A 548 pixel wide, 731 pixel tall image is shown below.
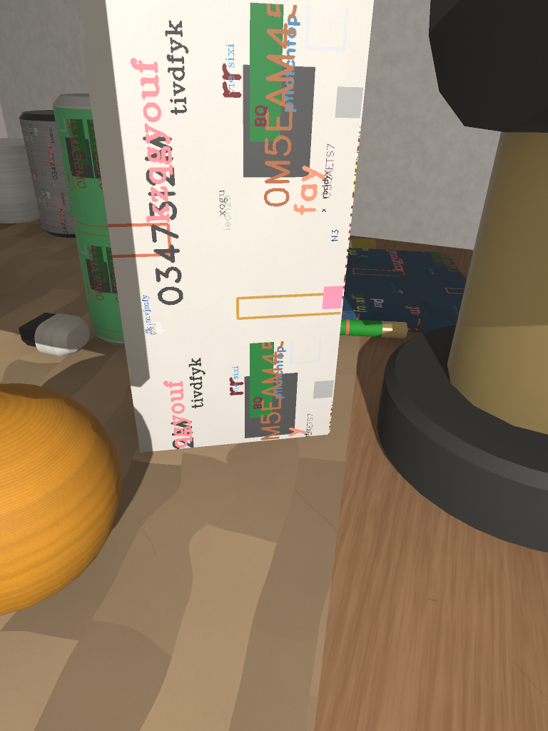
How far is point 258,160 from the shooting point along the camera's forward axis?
167 millimetres

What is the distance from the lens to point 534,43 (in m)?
0.130

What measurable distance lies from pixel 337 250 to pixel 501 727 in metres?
0.154

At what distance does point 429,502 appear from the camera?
200 millimetres

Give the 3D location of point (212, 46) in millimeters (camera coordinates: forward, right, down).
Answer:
(148, -18, -95)

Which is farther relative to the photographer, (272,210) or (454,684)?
(272,210)

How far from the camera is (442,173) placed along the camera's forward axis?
2.889 metres

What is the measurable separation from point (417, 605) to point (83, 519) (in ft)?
0.353

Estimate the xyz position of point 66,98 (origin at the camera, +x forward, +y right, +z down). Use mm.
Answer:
(240, -100, -129)

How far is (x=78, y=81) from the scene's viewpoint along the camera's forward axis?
4009mm

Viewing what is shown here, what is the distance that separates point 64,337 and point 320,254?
6.58 inches

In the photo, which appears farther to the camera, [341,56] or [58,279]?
[58,279]

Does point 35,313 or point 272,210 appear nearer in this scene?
point 272,210

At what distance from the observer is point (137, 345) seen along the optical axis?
192 mm

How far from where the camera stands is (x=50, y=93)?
422.1 centimetres

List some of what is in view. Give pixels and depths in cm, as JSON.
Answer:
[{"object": "plug", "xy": [56, 333], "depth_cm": 28.0}]

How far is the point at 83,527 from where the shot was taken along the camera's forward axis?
13.8 centimetres

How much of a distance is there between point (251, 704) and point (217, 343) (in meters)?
0.120
